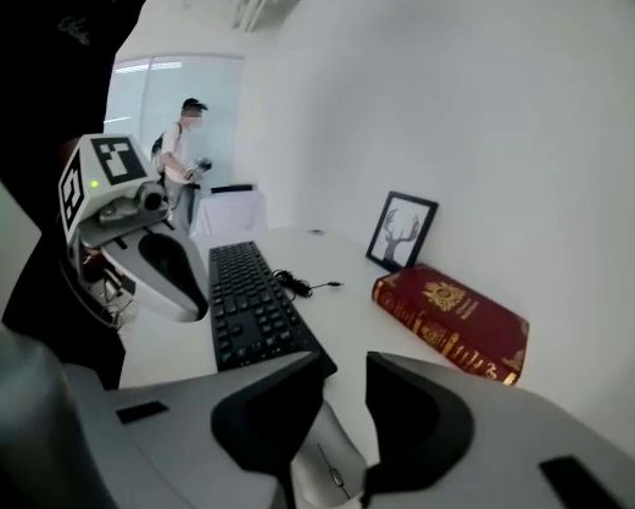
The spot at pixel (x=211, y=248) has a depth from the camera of forty-eight centimetres.
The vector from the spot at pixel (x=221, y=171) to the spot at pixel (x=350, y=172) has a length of two hundred seven centimetres.
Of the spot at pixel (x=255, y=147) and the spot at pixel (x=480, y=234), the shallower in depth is the spot at pixel (x=480, y=234).
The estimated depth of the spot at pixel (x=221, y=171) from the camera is two hundred eight centimetres.
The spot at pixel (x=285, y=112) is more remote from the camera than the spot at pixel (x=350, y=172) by fifty-one centimetres.
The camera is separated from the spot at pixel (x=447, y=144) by thirty-one centimetres.
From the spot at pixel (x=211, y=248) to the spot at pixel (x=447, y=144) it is sixty-three centimetres.
